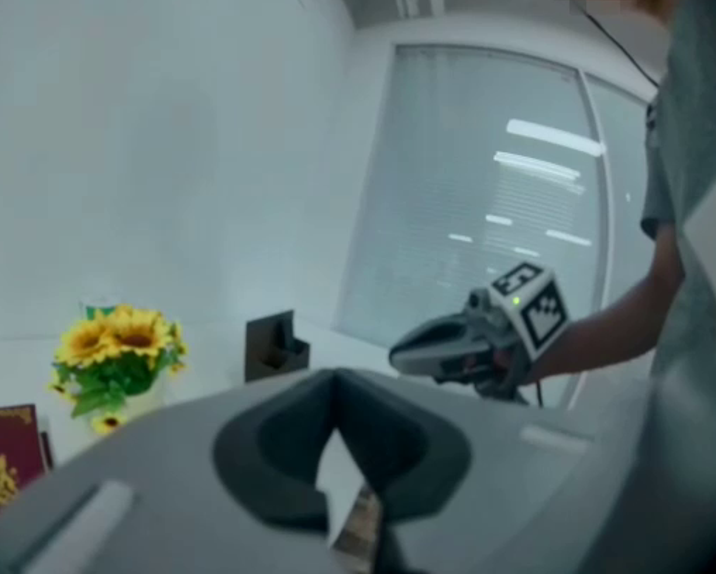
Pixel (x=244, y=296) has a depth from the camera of 0.739 m.
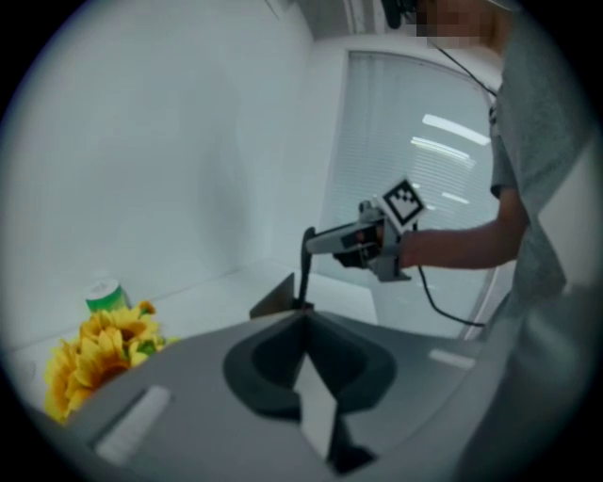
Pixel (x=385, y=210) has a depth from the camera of 0.175 m.
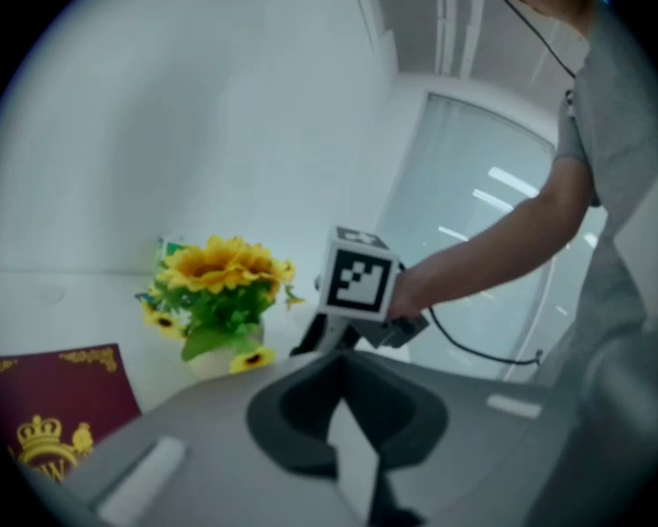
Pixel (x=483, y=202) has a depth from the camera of 0.701 m.
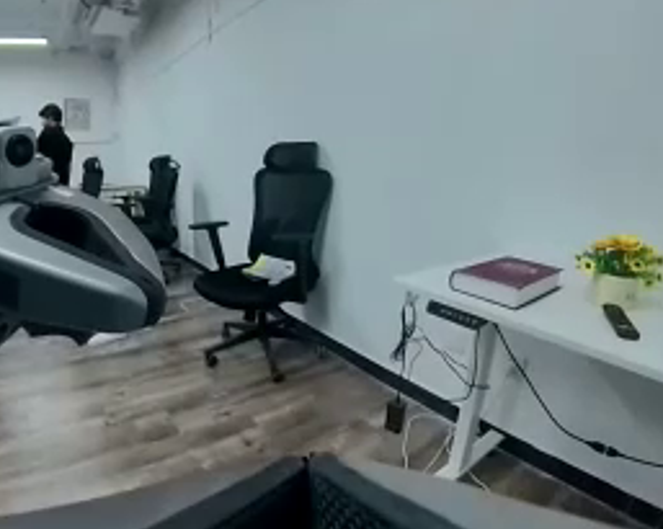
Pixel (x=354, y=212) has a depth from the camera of 1.912 m.
